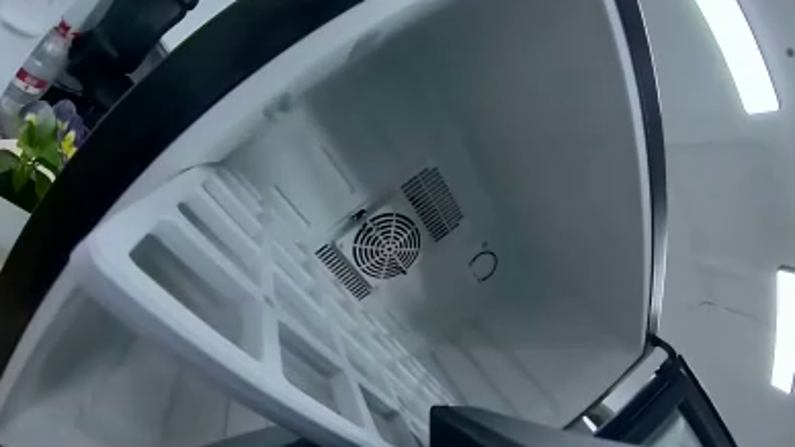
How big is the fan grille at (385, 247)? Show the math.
Actual size ≈ 7.8 cm
Endpoints: (371, 276), (401, 216)
Apparent size = √((401 - 371)² + (276 - 216)²) = 67 px
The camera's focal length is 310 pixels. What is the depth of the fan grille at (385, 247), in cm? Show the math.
Distance from the camera = focal length × actual size / apparent size = 310 × 7.8 / 67 = 36.1 cm
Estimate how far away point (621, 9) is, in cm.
10.2
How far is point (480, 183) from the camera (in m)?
0.354
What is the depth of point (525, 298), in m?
0.406
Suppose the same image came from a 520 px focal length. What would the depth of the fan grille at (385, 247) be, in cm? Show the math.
Distance from the camera = focal length × actual size / apparent size = 520 × 7.8 / 67 = 60.5 cm
